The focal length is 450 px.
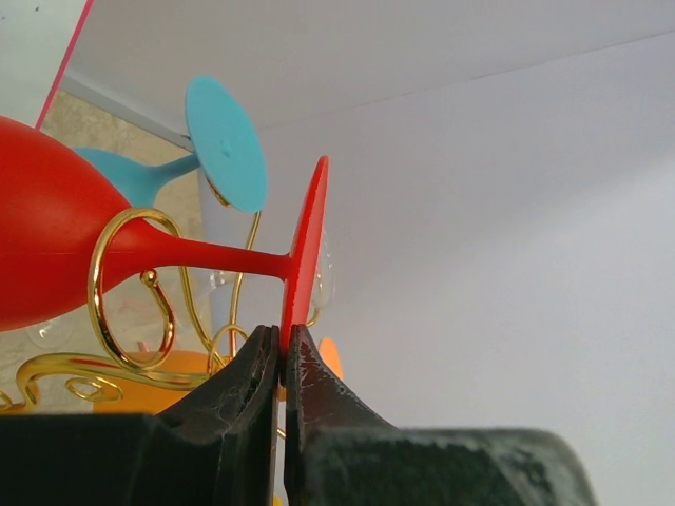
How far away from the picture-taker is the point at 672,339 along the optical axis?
72.9 centimetres

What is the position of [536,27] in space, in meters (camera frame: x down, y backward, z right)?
(-0.325, -0.672, 0.286)

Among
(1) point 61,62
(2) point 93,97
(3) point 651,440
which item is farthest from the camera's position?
(3) point 651,440

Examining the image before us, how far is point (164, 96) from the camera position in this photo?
68.2 cm

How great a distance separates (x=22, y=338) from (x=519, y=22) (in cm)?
74.0

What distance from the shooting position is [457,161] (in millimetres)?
793

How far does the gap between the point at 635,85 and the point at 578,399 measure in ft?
1.661

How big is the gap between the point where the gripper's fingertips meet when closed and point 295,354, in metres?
0.038

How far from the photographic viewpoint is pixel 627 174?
2.436 ft

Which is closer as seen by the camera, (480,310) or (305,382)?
(305,382)

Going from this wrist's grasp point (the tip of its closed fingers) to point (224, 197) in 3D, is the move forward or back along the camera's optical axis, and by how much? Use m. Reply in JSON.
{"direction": "forward", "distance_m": 0.078}

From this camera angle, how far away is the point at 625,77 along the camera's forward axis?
74.5 cm

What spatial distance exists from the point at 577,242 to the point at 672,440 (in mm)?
334

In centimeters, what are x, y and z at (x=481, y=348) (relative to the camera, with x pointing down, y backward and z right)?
(16.1, -77.5, 24.0)

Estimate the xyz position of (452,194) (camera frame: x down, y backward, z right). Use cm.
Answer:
(-10.0, -79.2, 19.6)

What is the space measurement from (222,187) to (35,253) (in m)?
0.111

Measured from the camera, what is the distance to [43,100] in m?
0.386

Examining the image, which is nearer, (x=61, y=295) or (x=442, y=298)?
(x=61, y=295)

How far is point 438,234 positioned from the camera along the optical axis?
79.4 centimetres

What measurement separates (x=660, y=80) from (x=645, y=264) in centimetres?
28.6

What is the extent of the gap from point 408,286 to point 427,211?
0.440 feet

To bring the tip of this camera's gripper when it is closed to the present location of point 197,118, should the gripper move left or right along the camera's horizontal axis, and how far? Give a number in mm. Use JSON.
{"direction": "left", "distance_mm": 51}

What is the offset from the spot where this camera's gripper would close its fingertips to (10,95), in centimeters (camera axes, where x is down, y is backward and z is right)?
(-15.4, -19.9, -24.7)

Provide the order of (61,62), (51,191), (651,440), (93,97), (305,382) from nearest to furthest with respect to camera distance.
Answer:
(305,382), (51,191), (61,62), (93,97), (651,440)

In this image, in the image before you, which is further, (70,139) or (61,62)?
(70,139)

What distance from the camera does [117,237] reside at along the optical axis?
13.6 cm

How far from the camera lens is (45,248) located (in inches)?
4.88
